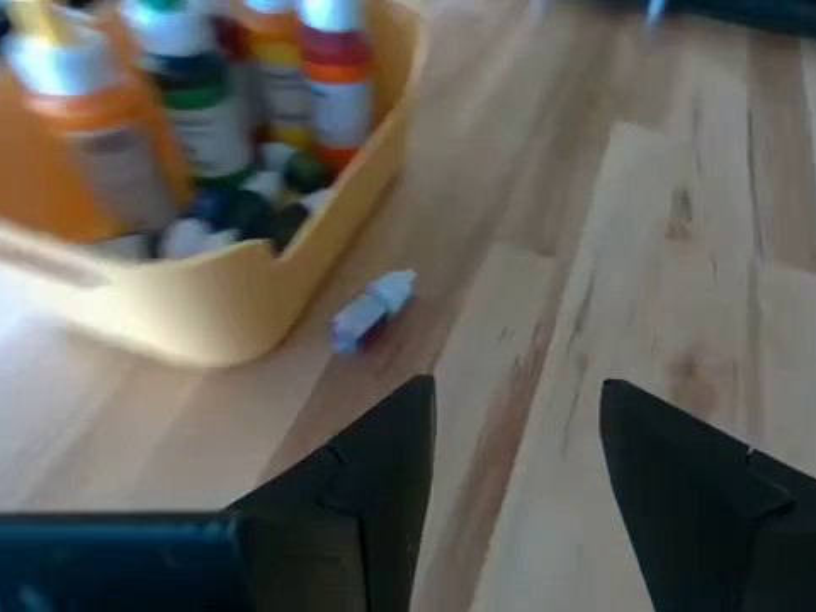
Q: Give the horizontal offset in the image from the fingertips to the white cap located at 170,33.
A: left: 5.5 inches
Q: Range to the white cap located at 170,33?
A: 8.9 inches
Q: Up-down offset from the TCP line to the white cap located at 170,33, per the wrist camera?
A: up: 3.4 inches
